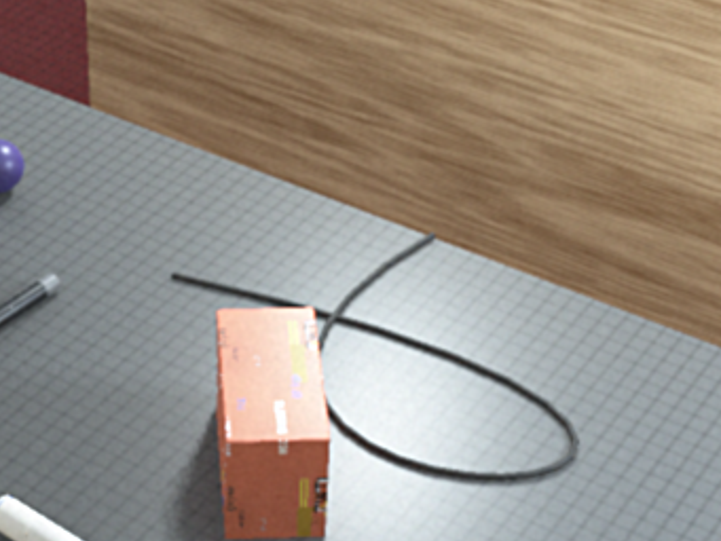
Of pixel (696, 43) and the box at (271, 423), nearest the camera position is the box at (271, 423).
Of pixel (459, 159) and pixel (182, 235), nearest the camera position is pixel (182, 235).
Of pixel (294, 351) and the ball at (3, 165), nearest the camera position is pixel (294, 351).
Of pixel (445, 83) and pixel (7, 501), nearest the camera position is pixel (7, 501).
